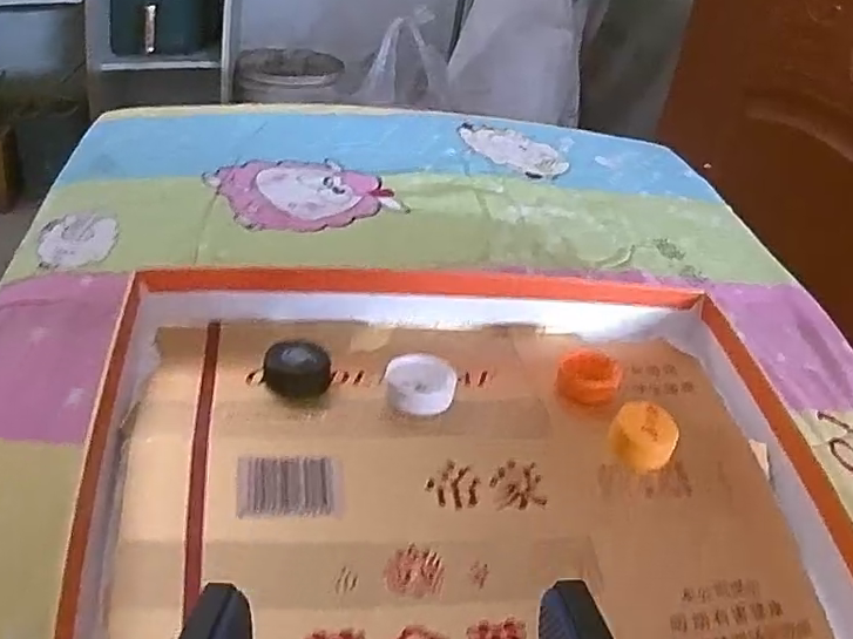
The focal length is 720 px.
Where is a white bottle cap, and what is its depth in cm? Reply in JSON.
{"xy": [422, 383], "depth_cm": 30.9}
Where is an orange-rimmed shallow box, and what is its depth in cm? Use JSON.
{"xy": [391, 548], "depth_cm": 25.9}
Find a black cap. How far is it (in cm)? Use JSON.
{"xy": [292, 362], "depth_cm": 31.0}
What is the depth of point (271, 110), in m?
0.58
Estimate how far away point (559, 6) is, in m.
1.26
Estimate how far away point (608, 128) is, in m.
1.55
